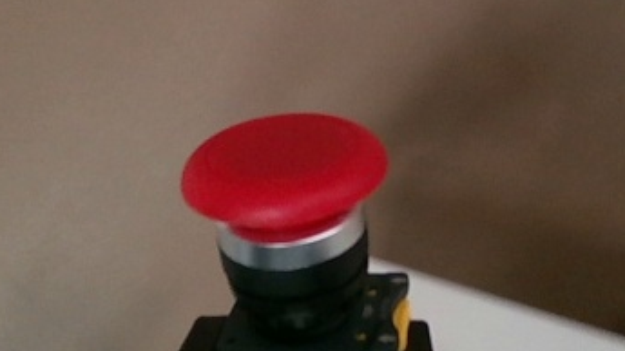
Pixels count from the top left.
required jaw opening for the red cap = 3.7 centimeters
